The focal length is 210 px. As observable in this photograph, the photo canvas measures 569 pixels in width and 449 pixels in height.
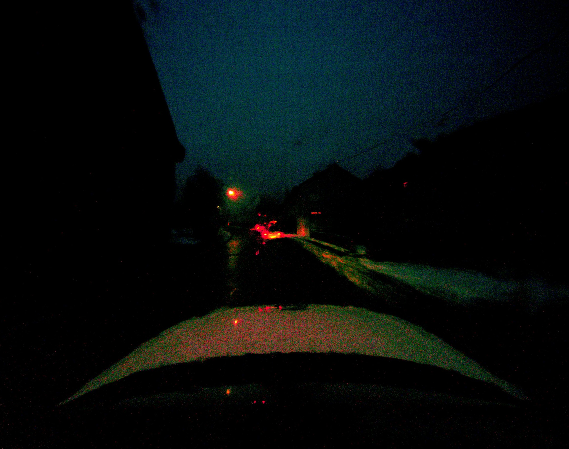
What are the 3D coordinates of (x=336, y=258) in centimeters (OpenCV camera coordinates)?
(192, 141, 857)

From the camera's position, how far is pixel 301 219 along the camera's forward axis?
26.2 metres

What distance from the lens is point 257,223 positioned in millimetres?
32212

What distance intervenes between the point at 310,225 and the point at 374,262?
15737 millimetres

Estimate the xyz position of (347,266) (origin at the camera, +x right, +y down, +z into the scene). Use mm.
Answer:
(1934, 1422, 7019)

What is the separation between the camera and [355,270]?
21.2 feet

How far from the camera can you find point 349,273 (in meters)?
6.31

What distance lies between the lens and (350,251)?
1064 cm

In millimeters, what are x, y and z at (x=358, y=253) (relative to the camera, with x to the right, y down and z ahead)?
(3433, 1486, 10399)

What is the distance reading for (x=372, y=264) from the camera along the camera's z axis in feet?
24.1

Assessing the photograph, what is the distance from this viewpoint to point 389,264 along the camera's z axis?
7.74m

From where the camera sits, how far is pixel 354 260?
8.40m

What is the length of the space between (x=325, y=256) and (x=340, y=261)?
1.27 metres

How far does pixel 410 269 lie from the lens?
683 cm
